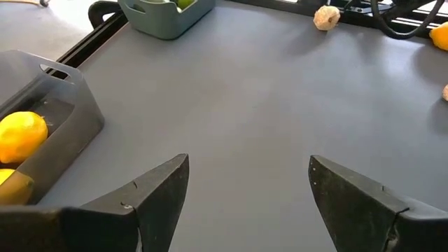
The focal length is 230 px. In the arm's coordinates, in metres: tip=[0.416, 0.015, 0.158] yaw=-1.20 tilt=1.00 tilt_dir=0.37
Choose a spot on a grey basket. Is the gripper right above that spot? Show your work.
Grey basket: pixel (156, 18)
Going straight down, the gripper lands at: (235, 239)
Error right in the picture ~ -0.133 m
Error up in the picture ~ 0.338 m
Picture right, in the arm's axes = (cos(yaw), sin(yaw)) = (cos(-1.20), sin(-1.20)) = (0.362, -0.932)
Picture up, in the arm's axes = (-sin(yaw), cos(yaw)) = (0.932, 0.362)
Move = error right * picture right + error up * picture up = -0.133 * (0.362, -0.932) + 0.338 * (0.932, 0.362) = (0.267, 0.246) m
Target = tip + move = (0.416, 0.015) + (0.267, 0.246) = (0.683, 0.261) m
Length of the move = sqrt(0.267**2 + 0.246**2) = 0.363 m
Lined up (within 0.02 m)? 0.363 >= 0.02, so no
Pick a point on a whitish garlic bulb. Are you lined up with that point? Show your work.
Whitish garlic bulb: pixel (327, 15)
Going straight down, the gripper lands at: (235, 239)
Error right in the picture ~ 0.178 m
Error up in the picture ~ 0.373 m
Picture right, in the arm's axes = (cos(yaw), sin(yaw)) = (cos(-1.20), sin(-1.20)) = (0.362, -0.932)
Picture up, in the arm's axes = (-sin(yaw), cos(yaw)) = (0.932, 0.362)
Move = error right * picture right + error up * picture up = 0.178 * (0.362, -0.932) + 0.373 * (0.932, 0.362) = (0.412, -0.031) m
Target = tip + move = (0.416, 0.015) + (0.412, -0.031) = (0.828, -0.016) m
Length of the move = sqrt(0.412**2 + (-0.031)**2) = 0.413 m
Lined up (within 0.02 m)? 0.413 >= 0.02, so no
